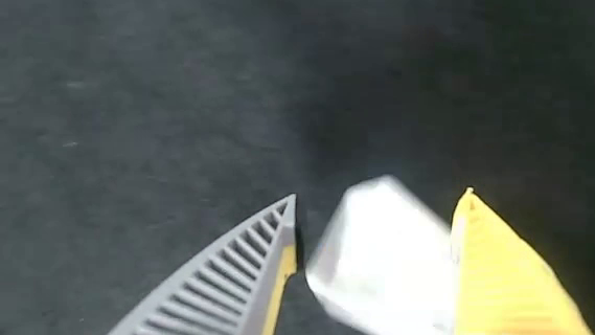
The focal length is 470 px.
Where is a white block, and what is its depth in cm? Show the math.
Location: (382, 280)
Endpoints: (368, 334), (428, 208)
Size in pixels = √((428 - 368)² + (334 - 208)²) = 140 px
Real size ≈ 4.3 cm
Distance = focal length · real size / size in pixels = 470 · 4.3 / 140 = 14.4 cm
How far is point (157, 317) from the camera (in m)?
0.084
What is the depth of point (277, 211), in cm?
12.0
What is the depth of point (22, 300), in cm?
15.1
